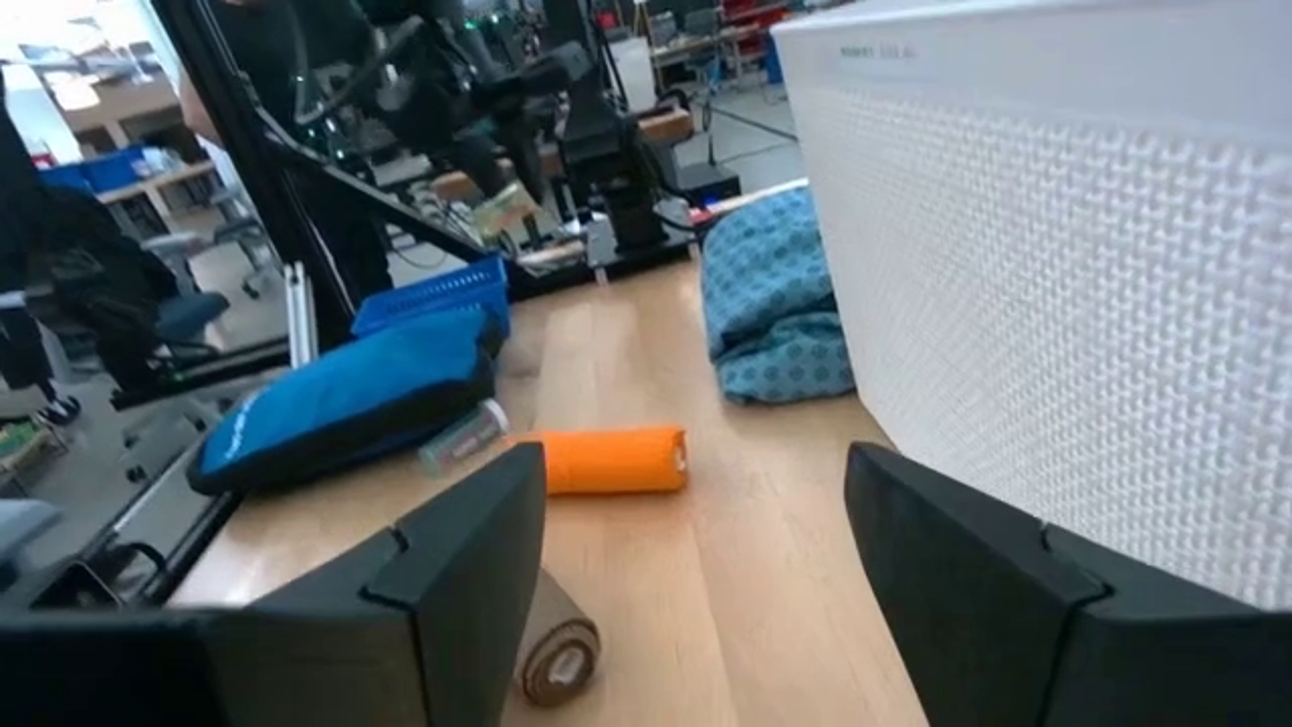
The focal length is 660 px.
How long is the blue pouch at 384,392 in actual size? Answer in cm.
Roughly 23.4 centimetres.
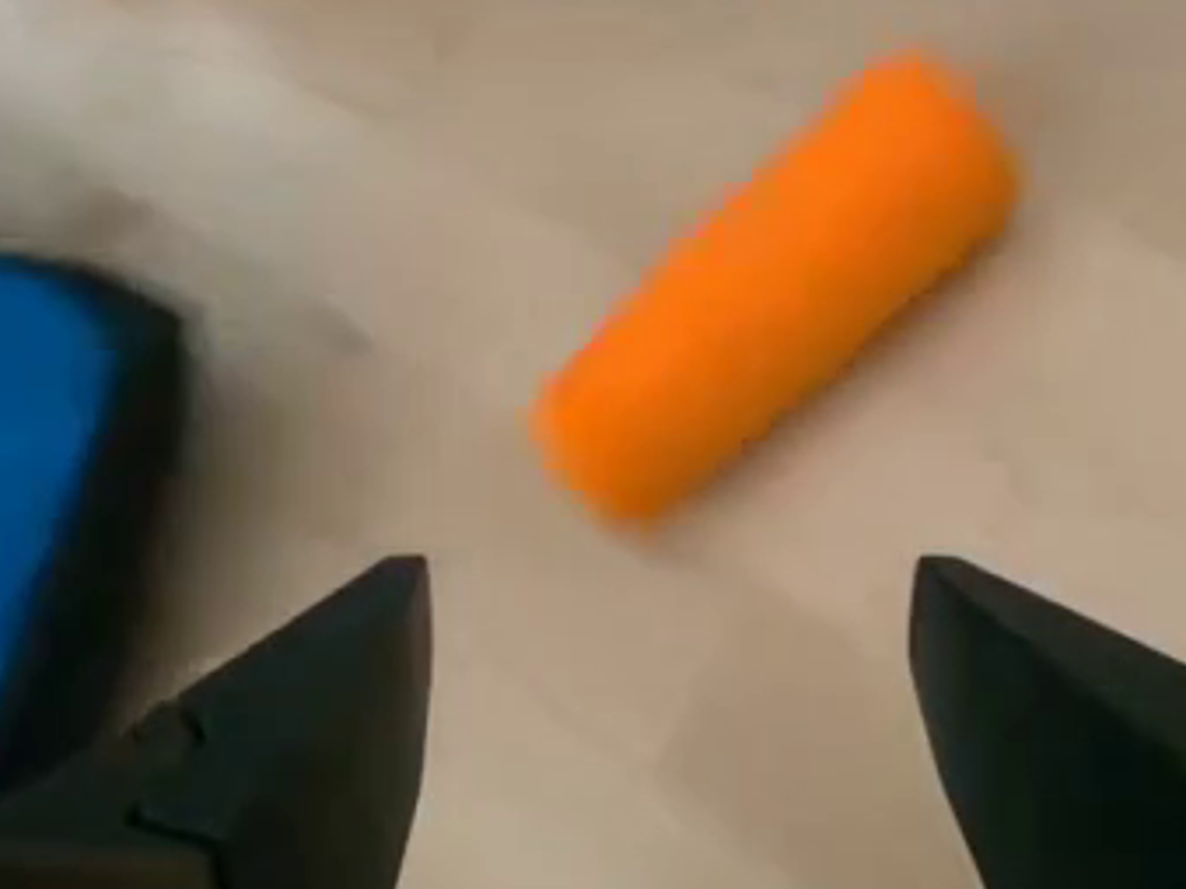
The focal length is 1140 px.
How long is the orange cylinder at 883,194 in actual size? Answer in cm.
Roughly 10.1 centimetres.
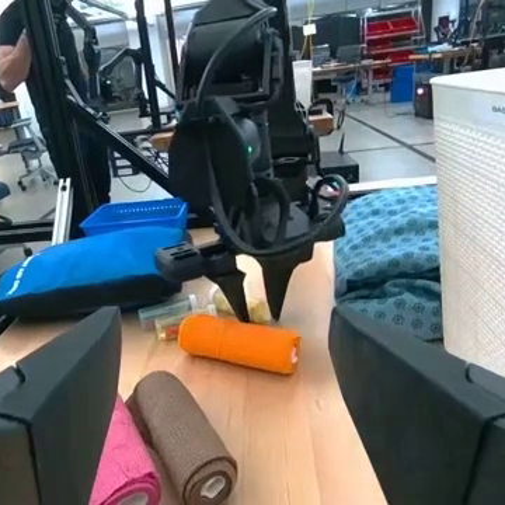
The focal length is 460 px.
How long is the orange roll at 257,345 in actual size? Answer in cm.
Roughly 10.7 centimetres.
